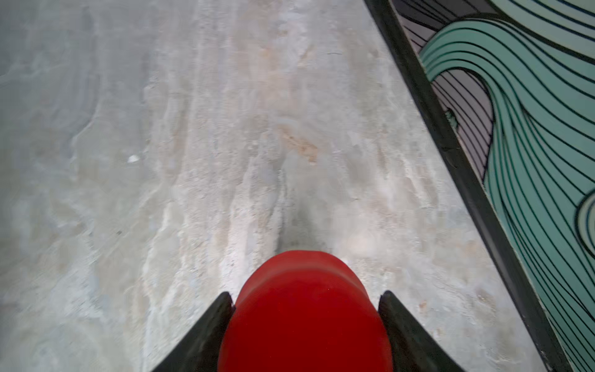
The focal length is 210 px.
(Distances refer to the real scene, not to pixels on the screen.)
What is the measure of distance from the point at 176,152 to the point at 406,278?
26.8cm

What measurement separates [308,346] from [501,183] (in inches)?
12.47

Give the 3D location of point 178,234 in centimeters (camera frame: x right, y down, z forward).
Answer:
(-12.1, 4.6, 20.2)

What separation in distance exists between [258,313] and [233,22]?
0.284 metres

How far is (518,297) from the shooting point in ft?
0.823

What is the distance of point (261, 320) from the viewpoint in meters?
0.071

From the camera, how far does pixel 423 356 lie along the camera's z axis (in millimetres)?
61

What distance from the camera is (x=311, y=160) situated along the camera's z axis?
0.228 metres

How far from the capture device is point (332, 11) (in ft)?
0.857

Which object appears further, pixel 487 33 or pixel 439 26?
pixel 439 26

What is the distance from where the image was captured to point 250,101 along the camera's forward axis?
23.1cm

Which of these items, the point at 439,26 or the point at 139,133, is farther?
the point at 439,26

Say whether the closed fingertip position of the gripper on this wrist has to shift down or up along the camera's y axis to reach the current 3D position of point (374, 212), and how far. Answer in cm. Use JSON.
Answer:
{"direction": "up", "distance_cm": 2.2}

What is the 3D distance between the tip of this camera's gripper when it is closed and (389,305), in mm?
36

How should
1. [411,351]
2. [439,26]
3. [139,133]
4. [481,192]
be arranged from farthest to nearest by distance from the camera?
[481,192], [439,26], [139,133], [411,351]

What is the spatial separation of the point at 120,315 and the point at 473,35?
1.441 feet

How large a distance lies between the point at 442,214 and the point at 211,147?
26.1 cm

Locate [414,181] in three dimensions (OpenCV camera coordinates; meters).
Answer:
(0.126, -0.002, 0.236)

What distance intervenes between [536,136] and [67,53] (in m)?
0.492

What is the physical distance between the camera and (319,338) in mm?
69

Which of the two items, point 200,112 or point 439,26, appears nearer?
point 200,112

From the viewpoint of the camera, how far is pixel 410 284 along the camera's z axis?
0.721 feet

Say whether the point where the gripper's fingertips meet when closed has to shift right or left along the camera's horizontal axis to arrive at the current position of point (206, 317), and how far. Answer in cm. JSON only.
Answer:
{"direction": "left", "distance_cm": 3.7}

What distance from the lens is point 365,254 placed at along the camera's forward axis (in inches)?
8.61

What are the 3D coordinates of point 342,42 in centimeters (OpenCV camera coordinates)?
(4.8, -16.1, 25.6)

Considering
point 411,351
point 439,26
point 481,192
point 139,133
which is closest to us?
point 411,351

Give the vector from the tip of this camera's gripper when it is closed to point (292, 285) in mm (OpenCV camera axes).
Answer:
(-4, -16, -19)
